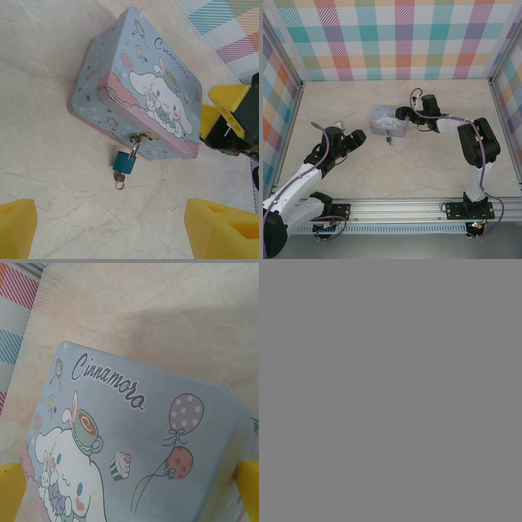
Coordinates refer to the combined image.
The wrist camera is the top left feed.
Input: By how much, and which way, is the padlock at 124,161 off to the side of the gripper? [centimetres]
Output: 1.9cm to the right.
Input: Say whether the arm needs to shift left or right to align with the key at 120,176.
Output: Right.
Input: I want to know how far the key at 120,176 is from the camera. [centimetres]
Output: About 28.0cm.
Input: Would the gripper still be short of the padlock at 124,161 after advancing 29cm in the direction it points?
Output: No.
